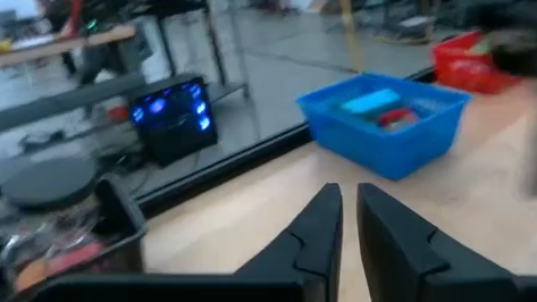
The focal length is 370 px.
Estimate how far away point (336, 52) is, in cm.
418.7
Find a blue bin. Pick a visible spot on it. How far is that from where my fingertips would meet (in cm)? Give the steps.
Where the fingertips would meet: at (346, 196), depth ≈ 11.0 cm
Blue bin: at (394, 153), depth ≈ 32.1 cm
Forward = object depth - fingertip depth = 32.1 - 11.0 = 21.1 cm
Right of the fingertips ≈ 6.1 cm
Down from the fingertips ≈ 0.0 cm
Total distance = √(forward² + right² + down²) = √(21.1² + 6.1² + 0.0²) = 22.0 cm
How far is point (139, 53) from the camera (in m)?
2.454
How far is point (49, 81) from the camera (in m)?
3.131
